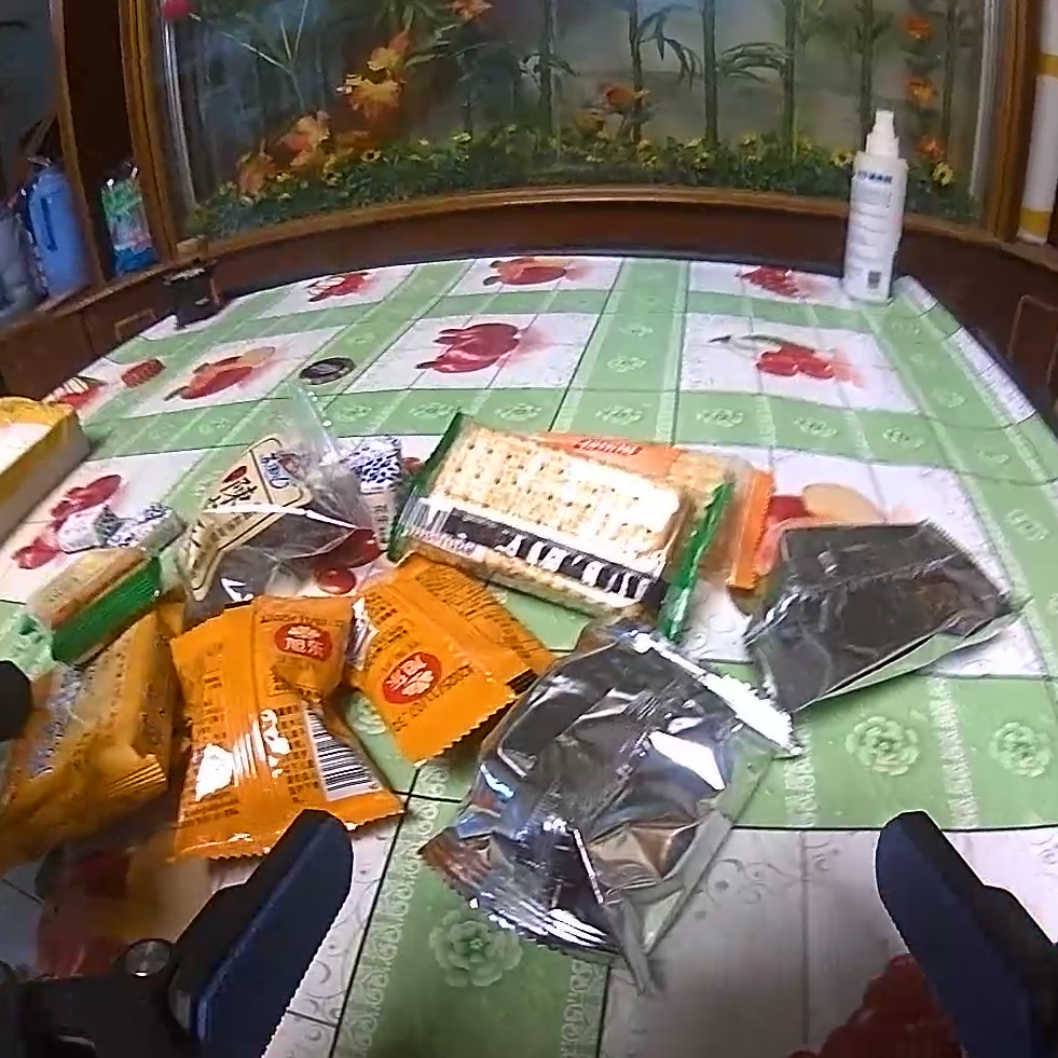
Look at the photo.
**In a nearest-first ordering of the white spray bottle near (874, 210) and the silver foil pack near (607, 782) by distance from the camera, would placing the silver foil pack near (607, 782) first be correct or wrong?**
correct

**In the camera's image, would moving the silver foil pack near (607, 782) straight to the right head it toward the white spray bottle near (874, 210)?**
yes

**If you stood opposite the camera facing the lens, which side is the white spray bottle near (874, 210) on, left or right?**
left

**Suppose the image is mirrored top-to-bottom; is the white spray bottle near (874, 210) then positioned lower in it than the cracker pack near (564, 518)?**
yes

